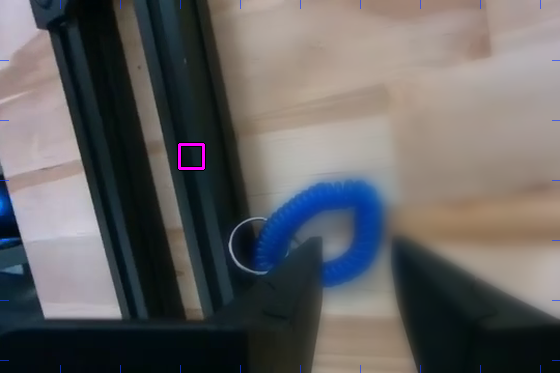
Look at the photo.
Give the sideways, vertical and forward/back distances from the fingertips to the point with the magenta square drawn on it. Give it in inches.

2.5 in left, 0.9 in up, 1.3 in forward

